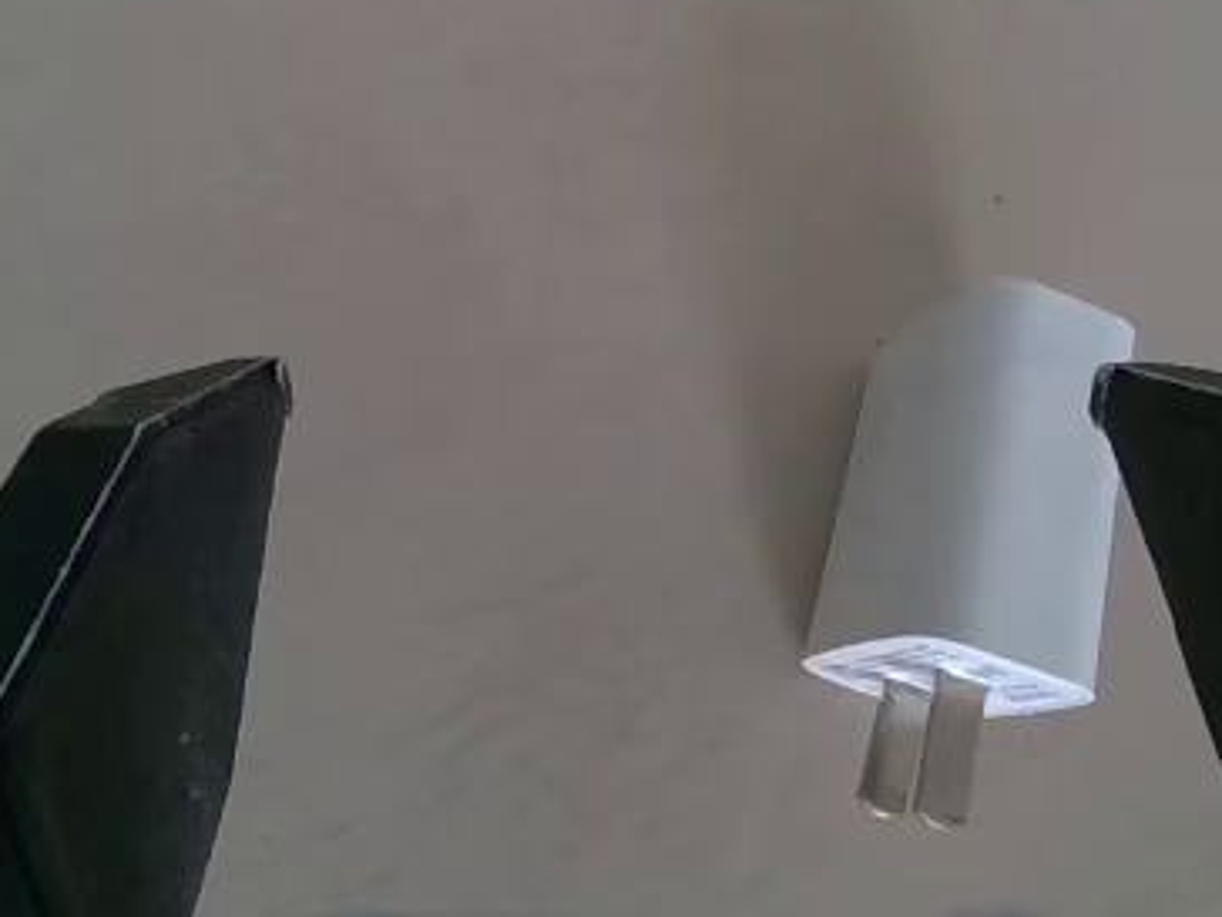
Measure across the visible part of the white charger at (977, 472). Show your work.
Real size ≈ 7.4 cm
Opposite edges: (928, 820), (1005, 282)
Apparent size = √((1005 - 928)² + (820 - 282)²) = 543 px
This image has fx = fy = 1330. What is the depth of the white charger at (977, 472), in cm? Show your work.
Distance from the camera = focal length × real size / apparent size = 1330 × 7.4 / 543 = 18.1 cm
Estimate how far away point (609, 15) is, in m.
0.211
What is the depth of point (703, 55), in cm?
21.3
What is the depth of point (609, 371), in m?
0.188
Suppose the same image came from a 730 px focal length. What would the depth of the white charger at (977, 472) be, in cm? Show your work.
Distance from the camera = focal length × real size / apparent size = 730 × 7.4 / 543 = 9.9 cm
